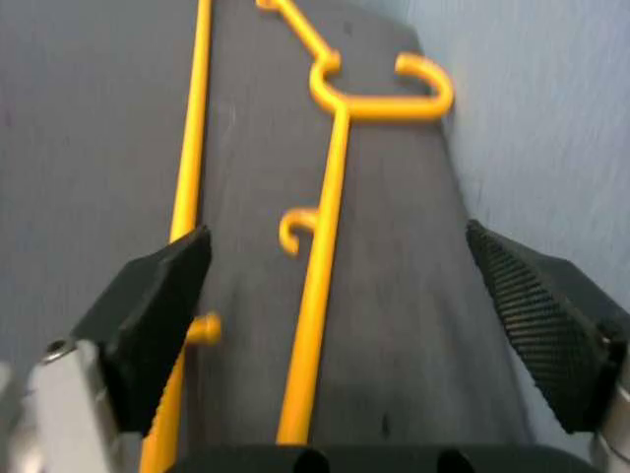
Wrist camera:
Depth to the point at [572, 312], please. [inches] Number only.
3.0
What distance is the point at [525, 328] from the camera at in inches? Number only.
3.6
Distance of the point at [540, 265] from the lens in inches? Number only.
3.5
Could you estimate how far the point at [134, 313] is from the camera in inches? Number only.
3.1
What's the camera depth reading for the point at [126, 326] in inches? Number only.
2.9
